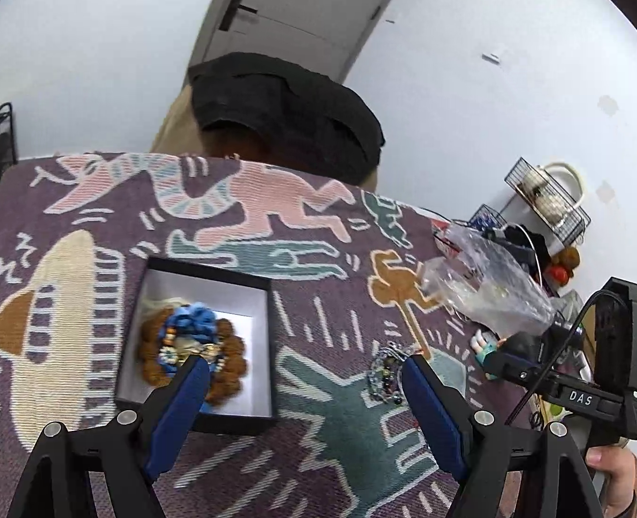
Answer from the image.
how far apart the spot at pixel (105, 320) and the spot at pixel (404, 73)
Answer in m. ~1.480m.
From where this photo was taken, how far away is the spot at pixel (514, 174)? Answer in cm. ~67.0cm.
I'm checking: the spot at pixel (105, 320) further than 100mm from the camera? Yes.
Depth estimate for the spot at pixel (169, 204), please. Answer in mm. ~322mm.
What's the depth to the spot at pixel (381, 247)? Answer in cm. ~46.6cm.
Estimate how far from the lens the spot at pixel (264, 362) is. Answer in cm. ~19.8cm.
